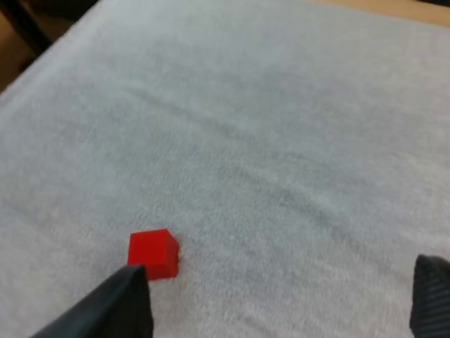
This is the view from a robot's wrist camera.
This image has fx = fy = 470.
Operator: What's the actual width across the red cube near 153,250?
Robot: ~52 millimeters
